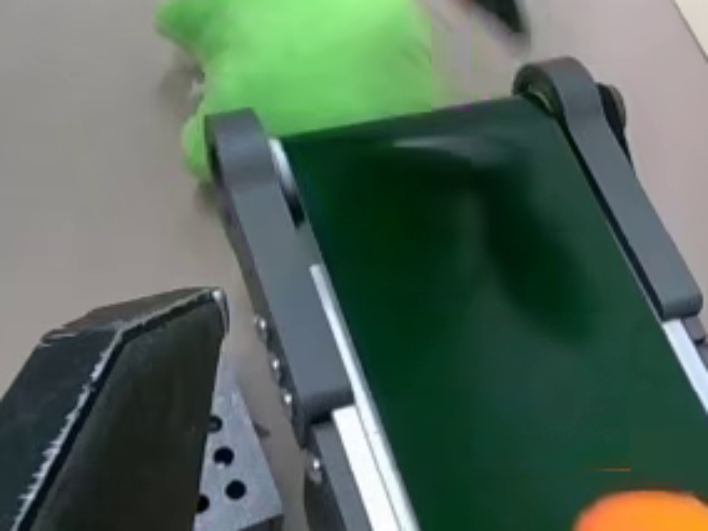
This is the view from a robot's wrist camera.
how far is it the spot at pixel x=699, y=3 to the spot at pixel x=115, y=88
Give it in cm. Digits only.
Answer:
23.1
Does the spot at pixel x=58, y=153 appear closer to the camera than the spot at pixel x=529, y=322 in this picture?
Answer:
no
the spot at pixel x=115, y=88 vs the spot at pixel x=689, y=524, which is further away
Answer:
spot at pixel x=115, y=88
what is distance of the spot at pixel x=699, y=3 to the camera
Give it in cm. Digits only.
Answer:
39.1
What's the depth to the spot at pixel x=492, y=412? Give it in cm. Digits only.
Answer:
23.0
